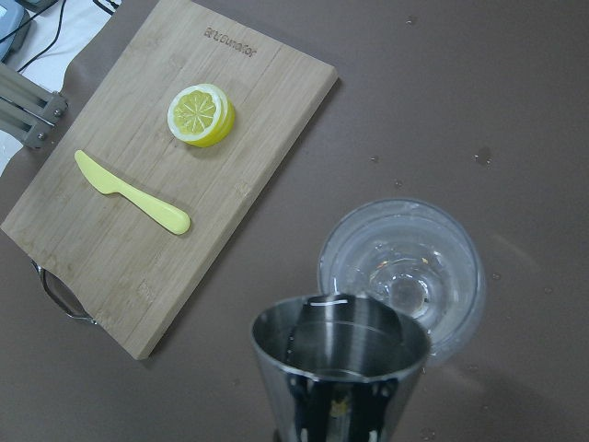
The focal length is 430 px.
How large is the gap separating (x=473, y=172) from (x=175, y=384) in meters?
0.323

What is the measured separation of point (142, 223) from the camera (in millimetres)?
423

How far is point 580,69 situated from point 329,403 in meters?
0.363

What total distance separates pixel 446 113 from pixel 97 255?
0.361 meters

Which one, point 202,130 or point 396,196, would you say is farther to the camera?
point 202,130

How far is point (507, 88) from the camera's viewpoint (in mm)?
367

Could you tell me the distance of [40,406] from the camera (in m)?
0.428

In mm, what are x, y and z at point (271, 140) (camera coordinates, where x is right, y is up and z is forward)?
(-23, 78, 404)

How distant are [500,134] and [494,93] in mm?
39

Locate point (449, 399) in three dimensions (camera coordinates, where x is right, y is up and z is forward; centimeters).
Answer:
(11.7, -13.4, 32.5)

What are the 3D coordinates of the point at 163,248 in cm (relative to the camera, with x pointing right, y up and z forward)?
(-12.6, -2.4, 41.0)

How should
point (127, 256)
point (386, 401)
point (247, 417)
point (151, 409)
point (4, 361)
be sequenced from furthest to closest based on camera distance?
point (4, 361), point (127, 256), point (151, 409), point (247, 417), point (386, 401)

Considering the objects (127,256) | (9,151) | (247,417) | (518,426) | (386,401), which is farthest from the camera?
(9,151)

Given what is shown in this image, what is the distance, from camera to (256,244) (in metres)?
0.401

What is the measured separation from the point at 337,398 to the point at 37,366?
1.386ft

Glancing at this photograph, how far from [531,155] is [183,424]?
14.80 inches

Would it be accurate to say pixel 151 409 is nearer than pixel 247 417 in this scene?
No

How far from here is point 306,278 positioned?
1.245 ft

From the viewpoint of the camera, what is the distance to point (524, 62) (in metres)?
0.368

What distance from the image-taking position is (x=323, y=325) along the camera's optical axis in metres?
0.178

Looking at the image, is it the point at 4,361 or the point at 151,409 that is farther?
the point at 4,361

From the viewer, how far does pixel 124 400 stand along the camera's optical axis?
403mm

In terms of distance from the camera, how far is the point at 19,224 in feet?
1.541
